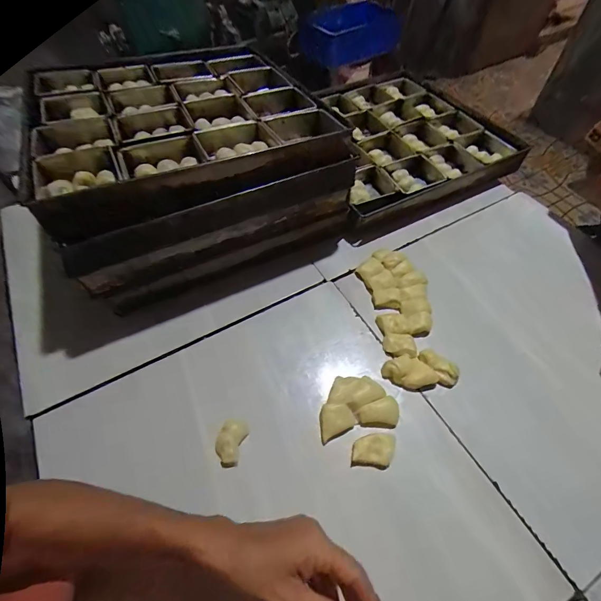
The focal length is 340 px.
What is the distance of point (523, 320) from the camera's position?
625mm

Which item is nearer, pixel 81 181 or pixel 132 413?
pixel 81 181

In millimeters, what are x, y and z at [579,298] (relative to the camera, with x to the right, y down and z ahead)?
(496, -3, 596)

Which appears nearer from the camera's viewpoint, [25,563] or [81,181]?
[25,563]

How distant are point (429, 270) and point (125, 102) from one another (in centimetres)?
64.9

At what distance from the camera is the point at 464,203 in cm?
72.9

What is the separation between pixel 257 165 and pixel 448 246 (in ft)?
1.356

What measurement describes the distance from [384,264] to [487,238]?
228mm

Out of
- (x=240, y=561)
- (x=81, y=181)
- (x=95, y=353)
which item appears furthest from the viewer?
(x=95, y=353)

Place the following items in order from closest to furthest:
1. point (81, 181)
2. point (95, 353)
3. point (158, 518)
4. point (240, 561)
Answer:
point (240, 561) < point (158, 518) < point (81, 181) < point (95, 353)

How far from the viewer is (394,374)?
1.620 feet

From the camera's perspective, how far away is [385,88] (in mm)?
967

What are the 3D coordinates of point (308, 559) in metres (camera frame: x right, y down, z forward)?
(0.006, 0.216, 0.279)

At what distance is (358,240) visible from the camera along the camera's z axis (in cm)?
67.7

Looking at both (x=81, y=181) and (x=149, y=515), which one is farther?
(x=81, y=181)

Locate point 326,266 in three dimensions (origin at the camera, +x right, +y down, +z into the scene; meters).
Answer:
(0.050, -0.066, 0.644)

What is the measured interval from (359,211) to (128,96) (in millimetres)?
468

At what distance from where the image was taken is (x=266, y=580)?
10.51 inches

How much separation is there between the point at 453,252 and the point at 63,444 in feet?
2.725

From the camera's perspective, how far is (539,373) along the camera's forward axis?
62.6 cm

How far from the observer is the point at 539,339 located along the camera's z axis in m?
0.619

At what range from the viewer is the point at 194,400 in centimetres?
67.7

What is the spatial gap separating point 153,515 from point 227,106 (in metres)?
0.583
